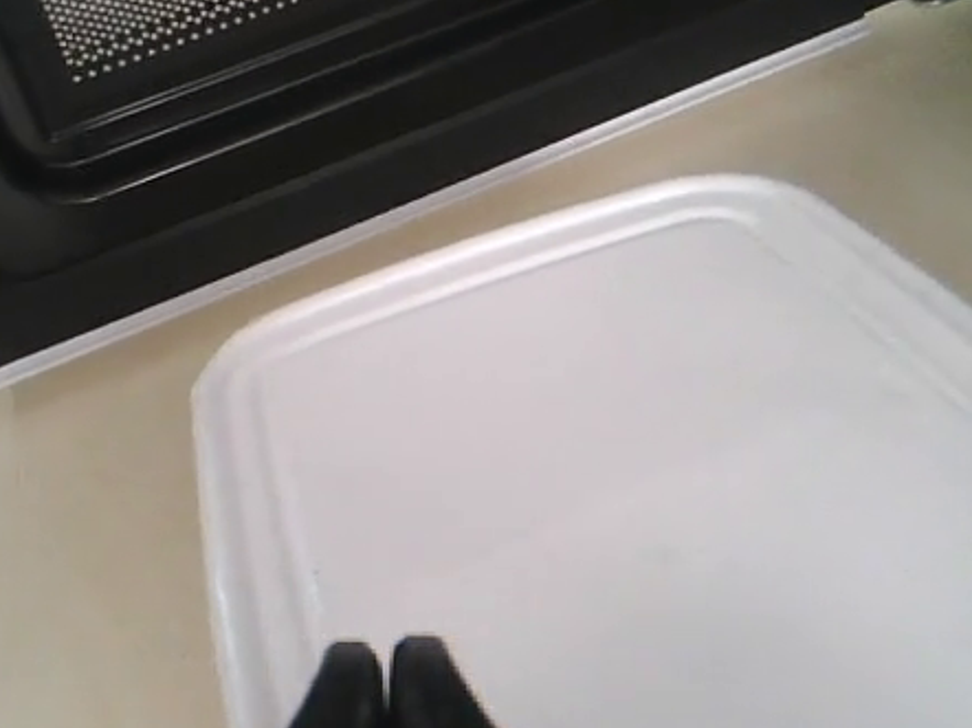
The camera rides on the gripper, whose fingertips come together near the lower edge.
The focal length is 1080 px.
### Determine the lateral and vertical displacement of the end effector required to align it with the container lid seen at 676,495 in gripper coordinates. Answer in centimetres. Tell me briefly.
Shift 6.9 centimetres to the right and 3.0 centimetres down.

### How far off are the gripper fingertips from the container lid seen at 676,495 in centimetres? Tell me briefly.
It's 14.5 centimetres.

